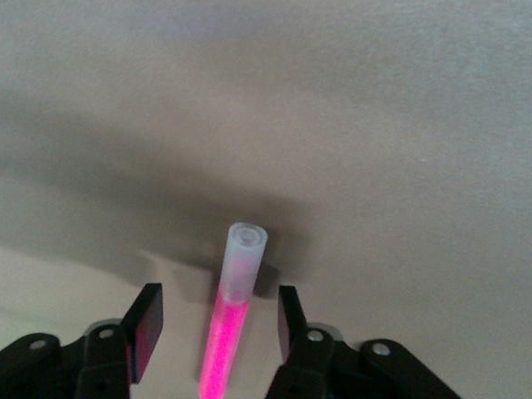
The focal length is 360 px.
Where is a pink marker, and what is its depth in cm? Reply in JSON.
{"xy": [245, 239], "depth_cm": 14.2}
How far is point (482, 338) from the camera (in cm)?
16.8
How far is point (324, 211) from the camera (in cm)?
13.8
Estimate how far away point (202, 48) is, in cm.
10.9
